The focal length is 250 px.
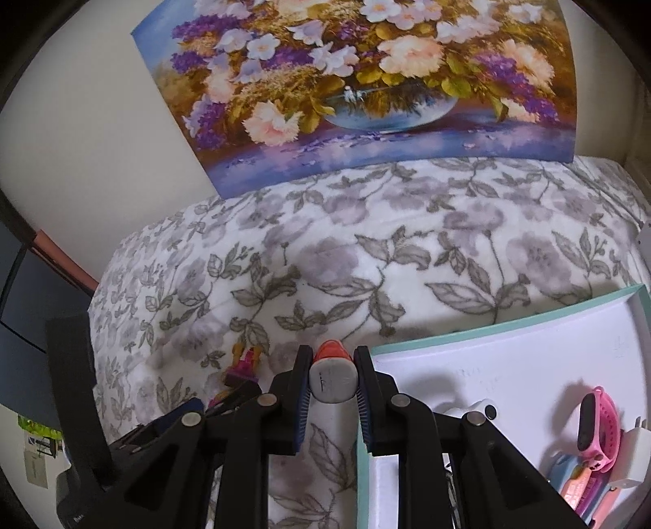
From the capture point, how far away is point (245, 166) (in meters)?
0.343

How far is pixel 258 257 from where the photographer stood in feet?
0.946

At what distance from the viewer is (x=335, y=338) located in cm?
20.6

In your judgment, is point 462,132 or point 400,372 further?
point 462,132

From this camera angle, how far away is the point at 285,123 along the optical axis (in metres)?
0.281

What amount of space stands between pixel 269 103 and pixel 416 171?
0.213 m

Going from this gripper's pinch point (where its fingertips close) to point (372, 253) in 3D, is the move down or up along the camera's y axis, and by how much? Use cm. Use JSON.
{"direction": "up", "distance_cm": 6.7}

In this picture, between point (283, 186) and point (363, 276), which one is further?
point (283, 186)

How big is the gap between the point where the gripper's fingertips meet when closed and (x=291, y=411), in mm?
56

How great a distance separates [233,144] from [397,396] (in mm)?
384

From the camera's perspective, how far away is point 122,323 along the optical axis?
342mm

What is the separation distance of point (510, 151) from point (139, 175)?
705 millimetres

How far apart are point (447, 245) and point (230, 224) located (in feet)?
0.982

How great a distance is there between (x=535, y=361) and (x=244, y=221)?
0.376m

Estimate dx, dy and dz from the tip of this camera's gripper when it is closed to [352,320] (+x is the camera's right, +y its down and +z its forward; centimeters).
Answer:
(1.8, -0.8, 8.1)

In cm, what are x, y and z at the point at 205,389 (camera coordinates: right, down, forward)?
(-13.0, 10.7, 22.1)

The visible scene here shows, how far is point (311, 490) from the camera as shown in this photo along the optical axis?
14.6 centimetres

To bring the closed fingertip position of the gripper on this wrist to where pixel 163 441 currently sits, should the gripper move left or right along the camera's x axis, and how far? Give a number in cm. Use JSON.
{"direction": "left", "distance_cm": 5.1}

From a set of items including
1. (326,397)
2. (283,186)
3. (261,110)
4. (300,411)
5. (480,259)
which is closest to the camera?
(300,411)

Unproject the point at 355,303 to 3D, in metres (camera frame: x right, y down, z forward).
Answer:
(0.022, 0.015, 0.217)

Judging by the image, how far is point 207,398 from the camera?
0.215 metres

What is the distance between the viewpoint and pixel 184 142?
0.353 meters

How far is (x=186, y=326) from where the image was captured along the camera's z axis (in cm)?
27.4

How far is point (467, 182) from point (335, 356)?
264 mm

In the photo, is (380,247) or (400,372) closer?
(400,372)

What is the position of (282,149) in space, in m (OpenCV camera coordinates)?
(-0.067, -0.195, 0.313)

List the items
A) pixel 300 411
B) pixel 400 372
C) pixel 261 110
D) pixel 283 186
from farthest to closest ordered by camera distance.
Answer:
pixel 283 186
pixel 261 110
pixel 400 372
pixel 300 411
